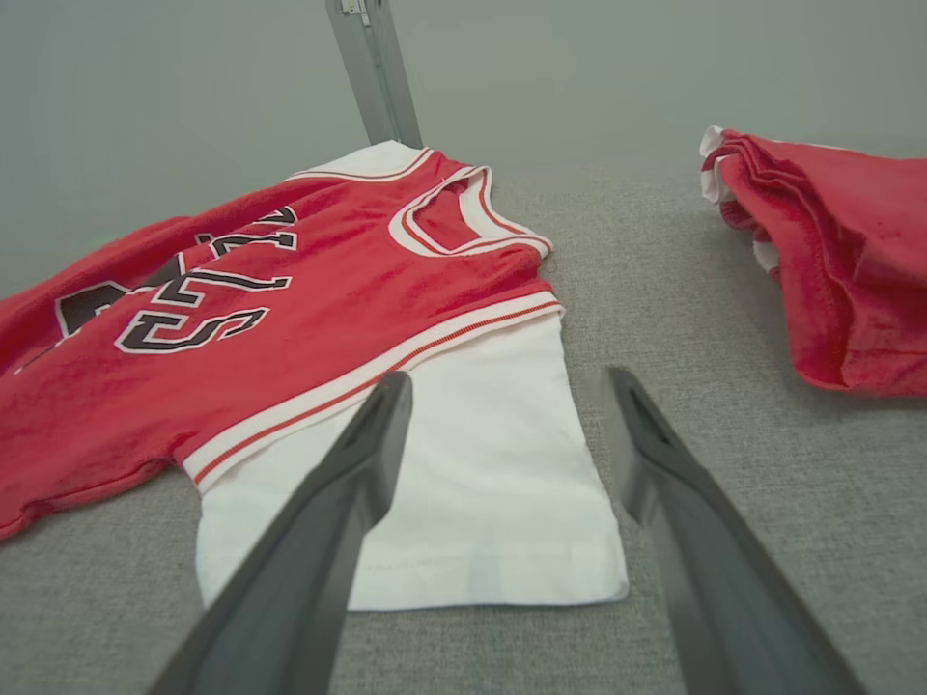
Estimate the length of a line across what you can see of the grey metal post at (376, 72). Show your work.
True size ≈ 7.4 cm
Endpoints: (349, 79), (403, 66)
Apparent size = sqrt((403 - 349)^2 + (79 - 66)^2) = 56 px
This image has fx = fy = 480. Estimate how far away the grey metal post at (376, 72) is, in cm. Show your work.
Distance from the camera = focal length * true size / apparent size = 480 * 7.4 / 56 = 63.4 cm
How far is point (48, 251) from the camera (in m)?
0.427
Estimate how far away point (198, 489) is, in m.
0.174
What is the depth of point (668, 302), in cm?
22.3
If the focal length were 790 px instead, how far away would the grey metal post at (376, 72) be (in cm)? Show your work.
Distance from the camera = focal length * true size / apparent size = 790 * 7.4 / 56 = 104.4 cm
